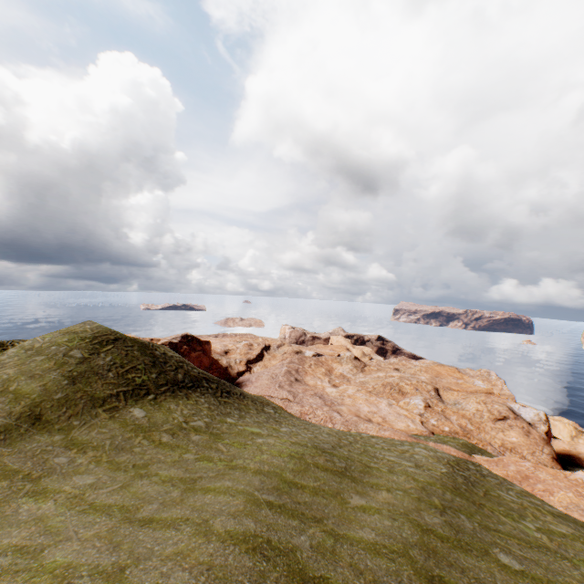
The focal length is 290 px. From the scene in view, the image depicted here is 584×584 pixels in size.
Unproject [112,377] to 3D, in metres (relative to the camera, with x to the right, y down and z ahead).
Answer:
(-13.45, 6.40, 21.91)

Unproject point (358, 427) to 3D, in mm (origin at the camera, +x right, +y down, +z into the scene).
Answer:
(6878, 14089, 30359)

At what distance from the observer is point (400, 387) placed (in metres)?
43.1

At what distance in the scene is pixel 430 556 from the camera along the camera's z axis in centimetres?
1009

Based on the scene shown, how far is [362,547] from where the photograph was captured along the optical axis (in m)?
9.60

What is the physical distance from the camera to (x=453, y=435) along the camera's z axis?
110 feet

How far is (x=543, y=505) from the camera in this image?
18781 millimetres

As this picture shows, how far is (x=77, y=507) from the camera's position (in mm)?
10594

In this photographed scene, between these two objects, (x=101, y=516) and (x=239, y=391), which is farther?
(x=239, y=391)

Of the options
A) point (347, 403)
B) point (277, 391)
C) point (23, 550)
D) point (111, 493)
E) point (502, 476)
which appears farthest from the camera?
point (277, 391)

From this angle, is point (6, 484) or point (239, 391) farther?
point (239, 391)

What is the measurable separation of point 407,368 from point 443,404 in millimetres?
18142

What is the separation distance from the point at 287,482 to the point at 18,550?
9.68 metres

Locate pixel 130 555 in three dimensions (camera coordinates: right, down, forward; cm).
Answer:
(-403, 655, 727)

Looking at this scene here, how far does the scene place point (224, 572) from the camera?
666 centimetres

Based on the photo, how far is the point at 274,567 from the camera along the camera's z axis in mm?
7391

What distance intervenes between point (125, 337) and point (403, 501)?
2468 cm

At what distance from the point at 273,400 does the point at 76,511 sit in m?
30.1

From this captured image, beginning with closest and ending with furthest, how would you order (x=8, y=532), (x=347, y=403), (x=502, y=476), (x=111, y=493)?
(x=8, y=532)
(x=111, y=493)
(x=502, y=476)
(x=347, y=403)

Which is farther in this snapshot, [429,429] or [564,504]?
[429,429]

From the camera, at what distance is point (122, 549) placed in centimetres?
757

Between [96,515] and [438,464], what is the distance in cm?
2158

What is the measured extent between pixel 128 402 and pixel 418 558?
19.2 metres
